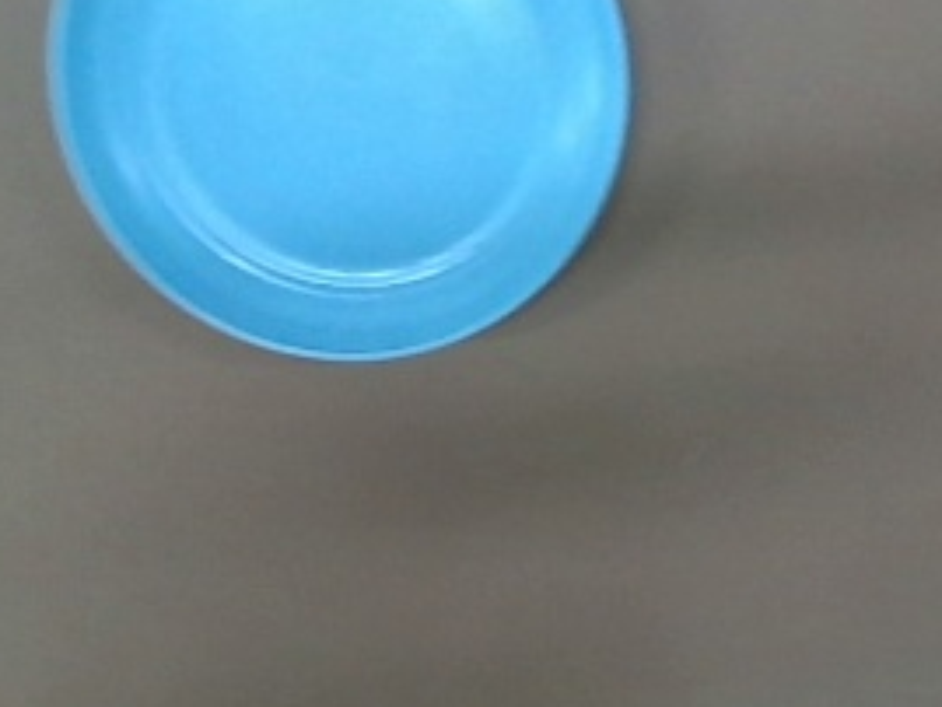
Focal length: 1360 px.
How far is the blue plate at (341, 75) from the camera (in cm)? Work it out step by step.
True size ≈ 19.8 cm
Edge pixels: (50, 75), (628, 75)
Size in the image = 628 - 50 = 578 px
Distance from the camera = focal length × true size / size in the image = 1360 × 19.8 / 578 = 46.6 cm
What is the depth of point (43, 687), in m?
0.548
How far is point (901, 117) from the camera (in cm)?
49.9
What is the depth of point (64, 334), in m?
0.511
